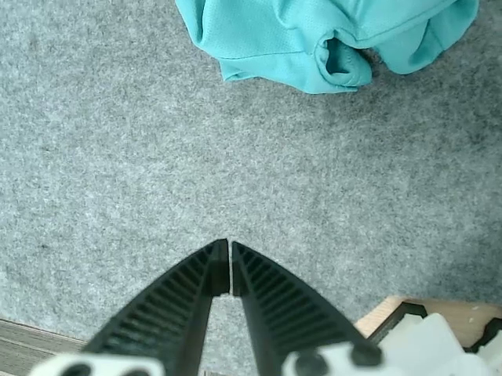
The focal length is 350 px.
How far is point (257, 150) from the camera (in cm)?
23.9
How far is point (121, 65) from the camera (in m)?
0.252
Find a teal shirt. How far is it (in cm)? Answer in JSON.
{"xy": [314, 36], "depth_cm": 18.0}
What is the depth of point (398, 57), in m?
0.194
